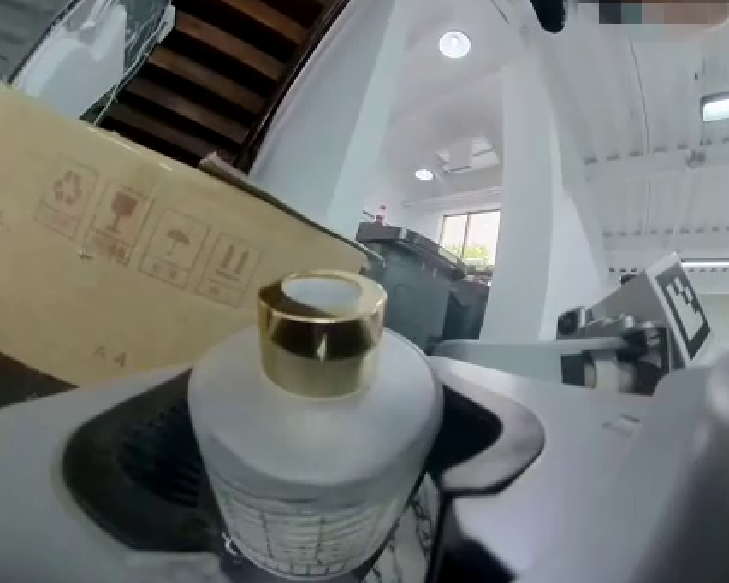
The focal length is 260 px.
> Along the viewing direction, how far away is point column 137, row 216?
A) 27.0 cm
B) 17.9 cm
B) 17.9 cm
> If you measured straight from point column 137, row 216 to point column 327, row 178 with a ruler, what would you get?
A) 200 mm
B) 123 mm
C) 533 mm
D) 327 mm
C) 533 mm
